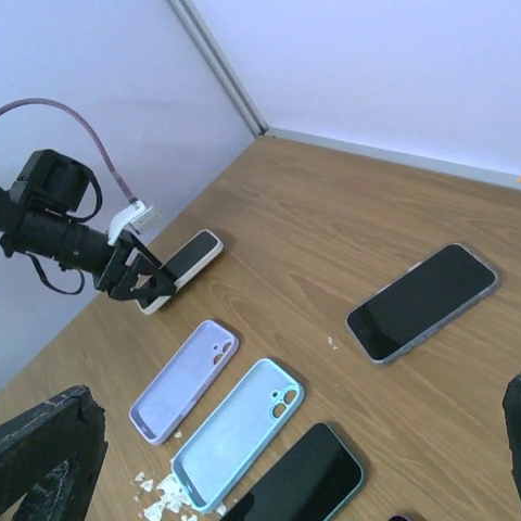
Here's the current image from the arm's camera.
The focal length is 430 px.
Prompt: What direction, left or right, puts the gripper in line with the case at 210,464? Tell me briefly.
Response: It's left for the case at 210,464.

Prompt: My hand camera: how far up or down to the case at 210,464 from my aim? Tell me briefly.
Response: About 30.0 centimeters down.

Prompt: can u tell if the phone at 442,287 is left or right of gripper
Tell me briefly.
Response: It's right for the phone at 442,287.

Prompt: How far away along the pointing direction is the case at 210,464 from the gripper fingertips? Tell me briefly.
Response: The case at 210,464: 22.1 centimeters.

Prompt: From this vantage point, how far off is the phone at 442,287? Tell me briefly.
Response: I'd estimate 42.7 centimeters.

